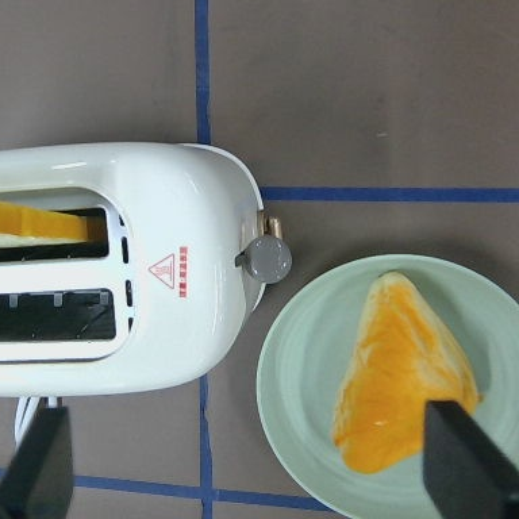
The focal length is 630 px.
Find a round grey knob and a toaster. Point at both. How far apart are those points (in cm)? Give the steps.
Round grey knob: at (265, 258), depth: about 31.8 cm
Toaster: at (135, 308), depth: about 31.2 cm
Difference across the image: about 6.9 cm
Depth difference = 31.8 - 31.2 = 0.6 cm
Distance = sqrt(difference across the image^2 + depth difference^2) = sqrt(6.9^2 + 0.6^2) = 6.9 cm
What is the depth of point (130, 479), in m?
0.507
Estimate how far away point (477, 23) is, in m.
0.421
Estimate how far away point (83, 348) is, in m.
0.322
